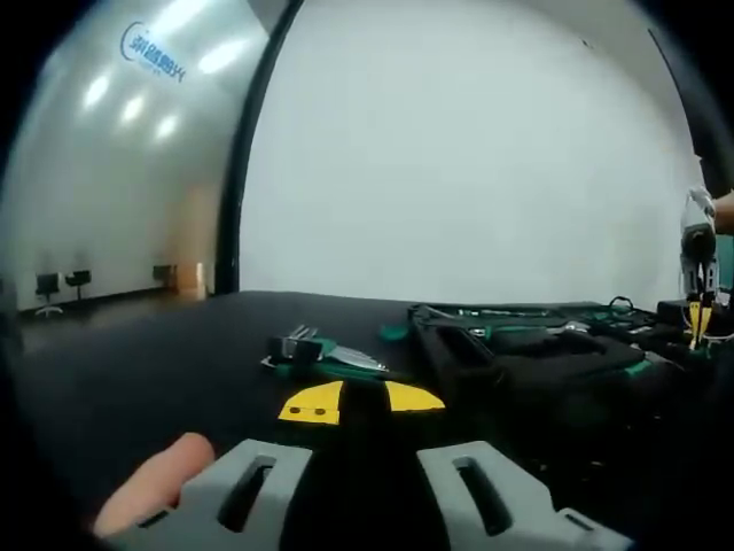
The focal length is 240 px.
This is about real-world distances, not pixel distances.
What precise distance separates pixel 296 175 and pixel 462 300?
578mm

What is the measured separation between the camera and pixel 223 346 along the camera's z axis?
0.726ft

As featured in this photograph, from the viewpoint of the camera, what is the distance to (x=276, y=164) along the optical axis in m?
0.62

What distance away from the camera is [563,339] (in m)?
0.21

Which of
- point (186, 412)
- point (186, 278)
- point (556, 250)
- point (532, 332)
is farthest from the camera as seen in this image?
point (556, 250)

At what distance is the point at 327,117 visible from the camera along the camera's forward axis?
607mm

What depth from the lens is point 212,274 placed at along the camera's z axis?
59.5 cm

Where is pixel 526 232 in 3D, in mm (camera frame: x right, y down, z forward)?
(453, -125, 598)

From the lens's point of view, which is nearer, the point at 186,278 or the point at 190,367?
the point at 190,367

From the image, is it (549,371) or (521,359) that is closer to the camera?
(549,371)

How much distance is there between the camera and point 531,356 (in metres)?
0.16

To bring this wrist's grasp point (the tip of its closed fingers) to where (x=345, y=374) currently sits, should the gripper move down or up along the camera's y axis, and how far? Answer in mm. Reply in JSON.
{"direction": "down", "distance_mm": 25}

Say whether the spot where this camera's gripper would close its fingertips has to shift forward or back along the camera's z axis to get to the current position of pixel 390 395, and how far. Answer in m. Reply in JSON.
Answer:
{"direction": "back", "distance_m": 0.025}

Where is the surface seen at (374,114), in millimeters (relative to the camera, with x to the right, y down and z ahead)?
(8, -470, 598)

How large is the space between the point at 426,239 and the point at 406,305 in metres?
0.19

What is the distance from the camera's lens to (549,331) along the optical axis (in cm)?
23.0

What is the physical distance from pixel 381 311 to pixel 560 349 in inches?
13.37

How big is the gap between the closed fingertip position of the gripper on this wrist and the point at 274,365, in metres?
0.10

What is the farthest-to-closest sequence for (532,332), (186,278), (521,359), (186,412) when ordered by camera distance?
(186,278)
(532,332)
(521,359)
(186,412)

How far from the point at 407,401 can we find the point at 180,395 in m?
0.16

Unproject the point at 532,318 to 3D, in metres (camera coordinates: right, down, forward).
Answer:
(0.222, 0.059, 0.279)

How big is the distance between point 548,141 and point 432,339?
32.56 inches

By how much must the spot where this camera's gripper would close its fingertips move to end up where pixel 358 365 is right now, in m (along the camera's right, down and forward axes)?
(-0.010, 0.033, 0.089)

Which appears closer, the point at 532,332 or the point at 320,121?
the point at 532,332

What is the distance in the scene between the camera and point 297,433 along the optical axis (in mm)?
68

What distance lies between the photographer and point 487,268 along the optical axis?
615mm

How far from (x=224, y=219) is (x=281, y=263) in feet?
0.74
